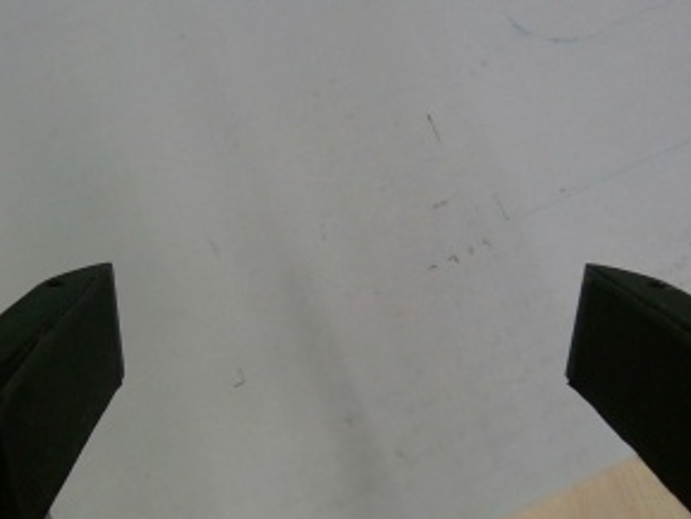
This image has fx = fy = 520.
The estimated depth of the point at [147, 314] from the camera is 24cm.
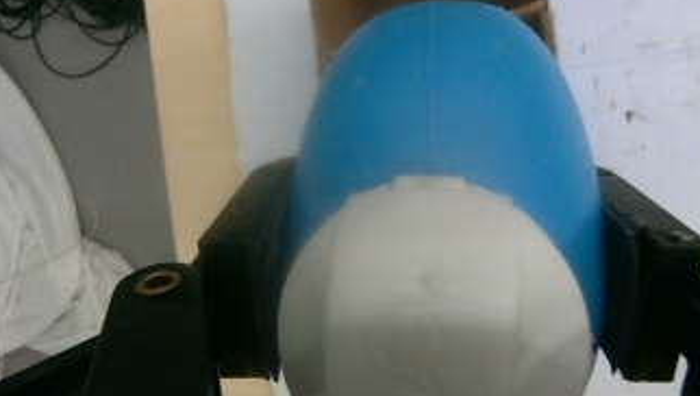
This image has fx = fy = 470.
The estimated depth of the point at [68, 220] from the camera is 128cm.
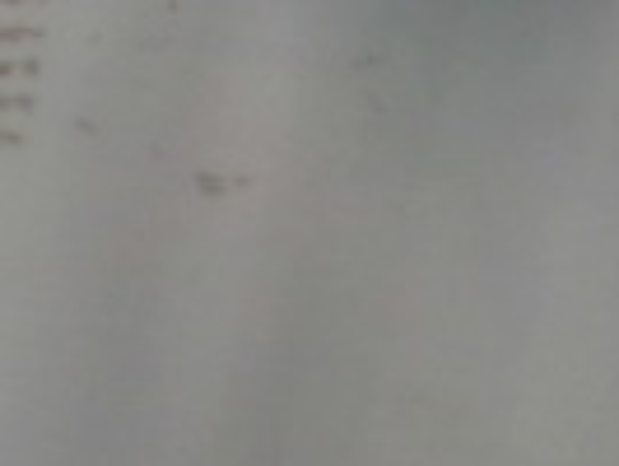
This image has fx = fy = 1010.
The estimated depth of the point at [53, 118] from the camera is 32cm.
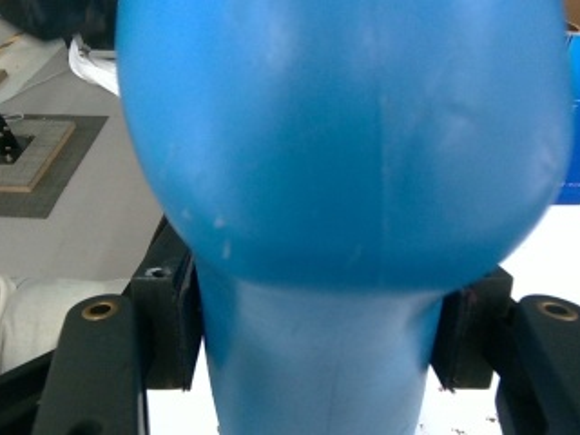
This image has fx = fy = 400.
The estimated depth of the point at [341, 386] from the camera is 7cm.
